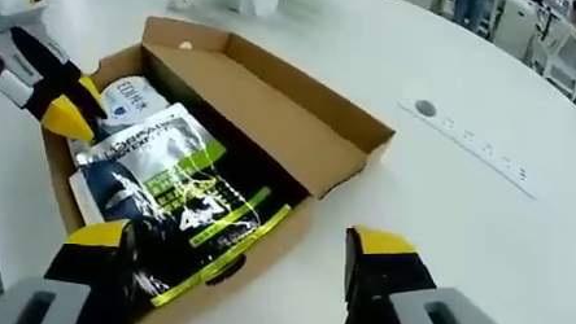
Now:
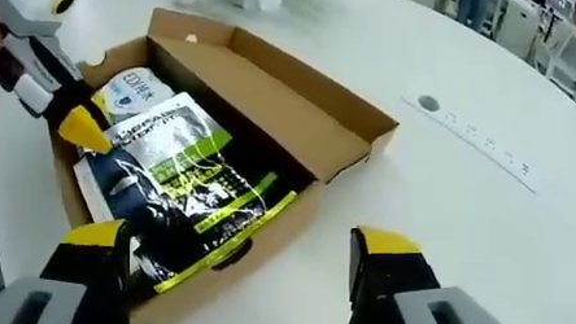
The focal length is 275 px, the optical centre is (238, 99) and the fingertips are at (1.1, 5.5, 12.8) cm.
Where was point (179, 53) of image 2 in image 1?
[173, 63]
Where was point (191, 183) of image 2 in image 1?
[186, 196]
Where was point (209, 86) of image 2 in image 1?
[203, 97]
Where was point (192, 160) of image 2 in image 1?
[186, 173]
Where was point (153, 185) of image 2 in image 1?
[148, 199]
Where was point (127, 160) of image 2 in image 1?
[122, 172]
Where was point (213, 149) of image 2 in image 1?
[207, 162]
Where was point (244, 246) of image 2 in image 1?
[238, 261]
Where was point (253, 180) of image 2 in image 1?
[247, 194]
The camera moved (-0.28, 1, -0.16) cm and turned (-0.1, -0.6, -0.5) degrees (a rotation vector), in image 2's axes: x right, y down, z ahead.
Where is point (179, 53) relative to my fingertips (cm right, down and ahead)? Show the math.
Same point in image 1: (173, 63)
Lens distortion: small
Without the rotation = (173, 63) rotated by (0.1, 0.6, 0.5) degrees = (176, 62)
Parallax in y = 62 - 53 = 9 px, too small to triangulate
Depth by eye: about 31.5 cm
Right of the camera: about -6.9 cm
Down from the camera: about -5.4 cm
From the fingertips = (right, down, depth) - fingertips = (-6.9, -5.4, 31.5) - (1.1, 5.5, 12.8) = (-8.0, -10.9, 18.7) cm
Would closing now pinch that exact spot? no
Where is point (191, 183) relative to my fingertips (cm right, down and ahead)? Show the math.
Same point in image 1: (186, 196)
Lens distortion: too large to triangulate
Depth by eye: about 19.8 cm
Right of the camera: about -3.5 cm
Down from the camera: about 6.3 cm
From the fingertips = (right, down, depth) - fingertips = (-3.5, 6.3, 19.8) - (1.1, 5.5, 12.8) = (-4.6, 0.8, 7.0) cm
Would closing now pinch that exact spot? no
